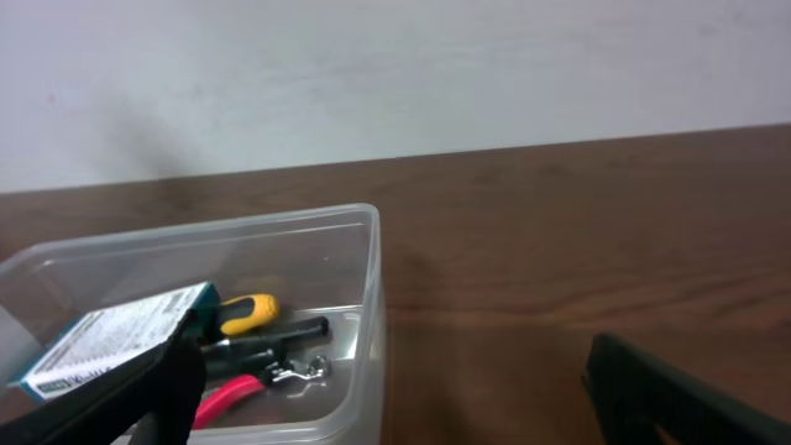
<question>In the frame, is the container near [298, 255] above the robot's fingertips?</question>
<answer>Yes.</answer>
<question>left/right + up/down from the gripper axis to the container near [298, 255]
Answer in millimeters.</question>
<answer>80 millimeters left / 94 millimeters down.</answer>
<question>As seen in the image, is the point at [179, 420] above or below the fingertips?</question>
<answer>Below.</answer>
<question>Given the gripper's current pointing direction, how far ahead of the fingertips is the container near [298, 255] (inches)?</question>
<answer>8.7 inches.</answer>
